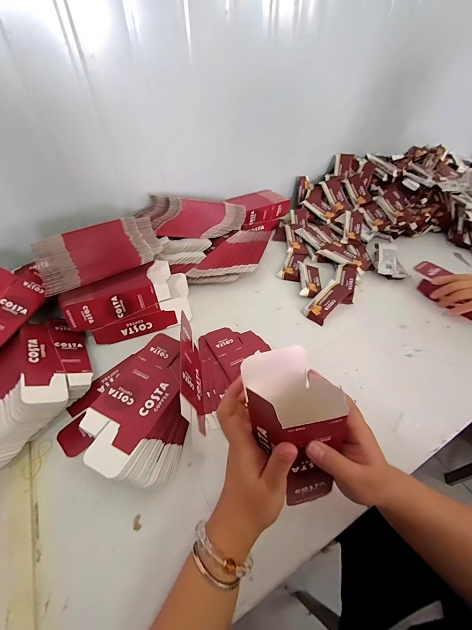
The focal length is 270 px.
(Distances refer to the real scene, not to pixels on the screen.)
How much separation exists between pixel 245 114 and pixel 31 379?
952 millimetres

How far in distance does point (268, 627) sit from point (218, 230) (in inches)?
44.26

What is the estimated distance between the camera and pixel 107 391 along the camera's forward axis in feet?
1.347

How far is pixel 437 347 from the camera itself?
523 mm

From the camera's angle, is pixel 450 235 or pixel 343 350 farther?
pixel 450 235

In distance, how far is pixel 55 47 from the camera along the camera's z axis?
1.509 ft

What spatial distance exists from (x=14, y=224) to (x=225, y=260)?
45.3 centimetres

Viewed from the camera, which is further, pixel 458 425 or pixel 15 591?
pixel 458 425

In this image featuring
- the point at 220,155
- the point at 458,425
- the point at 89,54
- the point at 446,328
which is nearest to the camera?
the point at 458,425

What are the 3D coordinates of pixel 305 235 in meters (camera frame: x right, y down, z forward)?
(0.190, -0.220, 0.754)

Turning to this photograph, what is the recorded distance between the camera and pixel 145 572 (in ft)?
1.036

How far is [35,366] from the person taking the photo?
0.429 meters

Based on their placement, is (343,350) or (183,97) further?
(183,97)

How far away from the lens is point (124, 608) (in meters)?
0.296

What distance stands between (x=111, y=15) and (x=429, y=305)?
822 mm

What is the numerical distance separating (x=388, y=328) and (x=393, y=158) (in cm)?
74.9

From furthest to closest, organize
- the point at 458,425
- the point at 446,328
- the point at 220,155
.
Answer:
the point at 220,155 > the point at 446,328 > the point at 458,425

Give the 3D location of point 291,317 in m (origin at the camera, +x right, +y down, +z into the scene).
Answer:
(0.118, 0.004, 0.582)

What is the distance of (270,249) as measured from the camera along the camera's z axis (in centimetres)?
77.6

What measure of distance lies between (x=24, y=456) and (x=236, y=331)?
383 mm

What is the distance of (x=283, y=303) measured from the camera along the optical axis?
60.0cm

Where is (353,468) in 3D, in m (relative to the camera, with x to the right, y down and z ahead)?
(0.103, 0.135, 0.240)

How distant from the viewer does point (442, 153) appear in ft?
4.200
